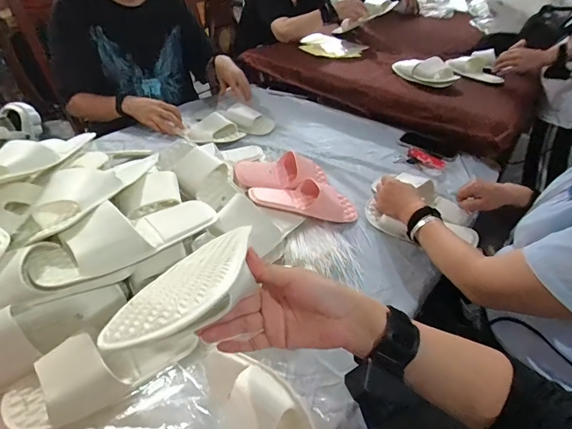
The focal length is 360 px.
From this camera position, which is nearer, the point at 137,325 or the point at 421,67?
the point at 137,325

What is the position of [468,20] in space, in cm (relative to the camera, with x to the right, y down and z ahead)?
(80.9, -85.7, 153.0)

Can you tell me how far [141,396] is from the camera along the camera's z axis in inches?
18.45

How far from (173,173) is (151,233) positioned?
0.527 ft

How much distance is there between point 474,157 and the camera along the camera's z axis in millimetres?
890

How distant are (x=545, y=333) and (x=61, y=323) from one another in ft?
2.338

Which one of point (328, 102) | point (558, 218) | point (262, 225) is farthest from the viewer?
point (328, 102)

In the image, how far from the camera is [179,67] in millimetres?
1182

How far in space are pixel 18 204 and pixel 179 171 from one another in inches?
10.18

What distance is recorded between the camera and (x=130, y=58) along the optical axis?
1.062m

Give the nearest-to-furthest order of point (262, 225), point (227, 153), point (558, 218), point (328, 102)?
point (558, 218), point (262, 225), point (227, 153), point (328, 102)

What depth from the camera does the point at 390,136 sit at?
3.375 feet

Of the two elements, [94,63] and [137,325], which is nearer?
[137,325]

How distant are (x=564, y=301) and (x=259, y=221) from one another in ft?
1.518

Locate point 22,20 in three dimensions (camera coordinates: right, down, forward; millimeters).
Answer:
(-834, -616, 1177)

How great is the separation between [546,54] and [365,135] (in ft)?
1.754

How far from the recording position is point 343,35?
1421mm

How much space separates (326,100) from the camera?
3.760ft

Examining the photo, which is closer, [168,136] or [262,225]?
[262,225]

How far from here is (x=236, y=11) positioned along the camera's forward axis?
5.357 feet

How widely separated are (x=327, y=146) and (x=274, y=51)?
62.4cm

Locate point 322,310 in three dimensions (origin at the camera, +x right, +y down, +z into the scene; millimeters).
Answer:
(34, 88, 324)

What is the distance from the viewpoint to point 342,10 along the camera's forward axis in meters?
1.291
